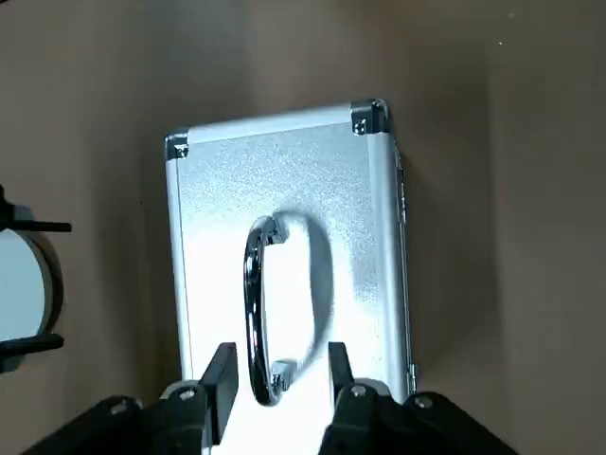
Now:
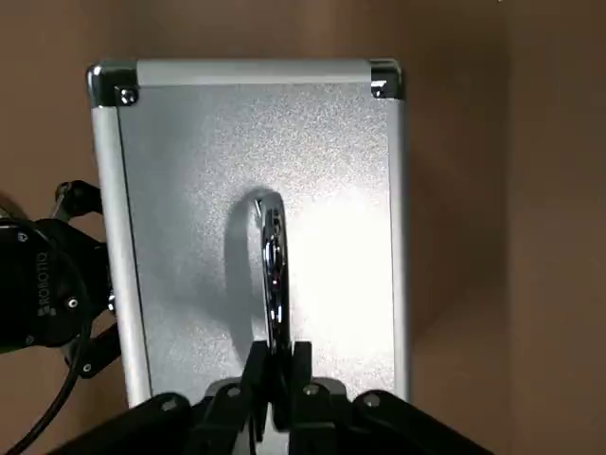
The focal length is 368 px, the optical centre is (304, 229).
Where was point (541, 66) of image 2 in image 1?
[539, 103]
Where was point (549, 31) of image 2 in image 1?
[544, 72]
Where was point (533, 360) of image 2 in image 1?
[551, 387]
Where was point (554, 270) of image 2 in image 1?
[565, 294]
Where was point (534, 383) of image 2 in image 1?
[554, 411]
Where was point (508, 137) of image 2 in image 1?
[513, 167]
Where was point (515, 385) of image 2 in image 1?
[534, 413]
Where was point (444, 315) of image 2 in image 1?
[458, 340]
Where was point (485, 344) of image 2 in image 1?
[501, 370]
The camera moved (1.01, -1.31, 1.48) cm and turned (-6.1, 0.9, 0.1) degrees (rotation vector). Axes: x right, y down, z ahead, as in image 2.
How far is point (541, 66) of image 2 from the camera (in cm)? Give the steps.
In image 1: (539, 103)
Lens distortion: small
Without the rotation = (539, 103) rotated by (6.1, -0.9, -0.1) degrees = (541, 59)
Parallax in y = 59 - 66 = -7 px, too small to triangulate
Depth by eye ≈ 29.9 cm
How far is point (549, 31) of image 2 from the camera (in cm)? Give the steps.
In image 1: (544, 72)
Lens distortion: small
Without the rotation = (544, 72) rotated by (6.1, -0.9, -0.1) degrees = (548, 25)
Parallax in y = 25 - 31 = -6 px, too small to triangulate
Depth by eye ≈ 29.4 cm
